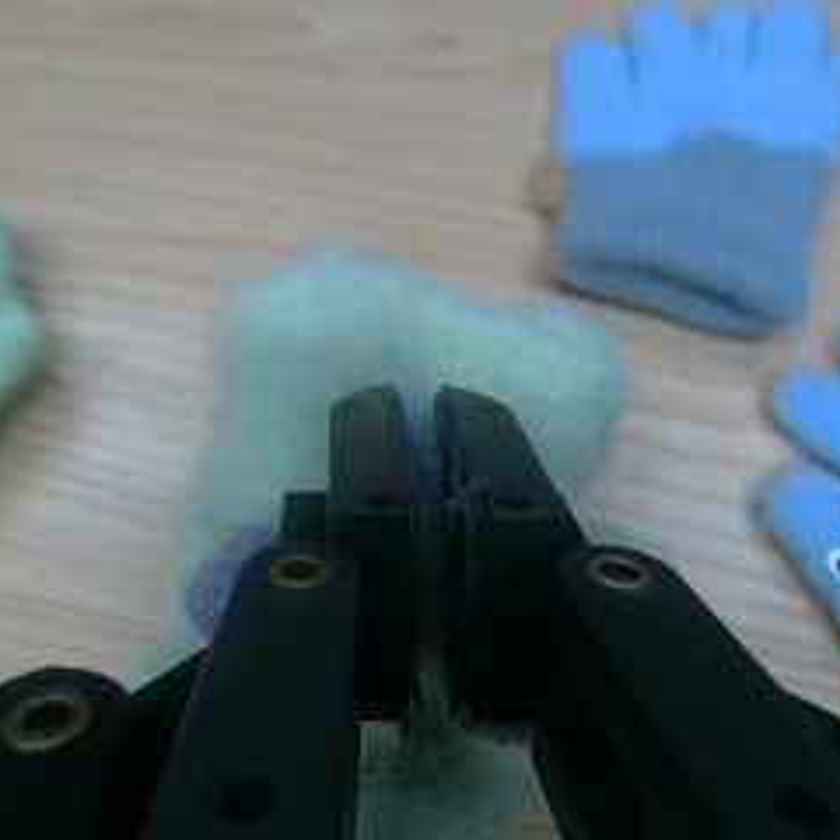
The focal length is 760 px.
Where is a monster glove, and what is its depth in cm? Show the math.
Position in the image: (708, 113)
Edge pixels: (557, 162), (830, 171)
Apparent span = sqrt((830 - 557)^2 + (171 - 162)^2) = 273 px
Real span: about 6.8 cm
Depth = focal length * real span / apparent span = 760 * 6.8 / 273 = 18.9 cm
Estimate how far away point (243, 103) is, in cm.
22.6
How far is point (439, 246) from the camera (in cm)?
19.7
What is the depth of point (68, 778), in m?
0.047
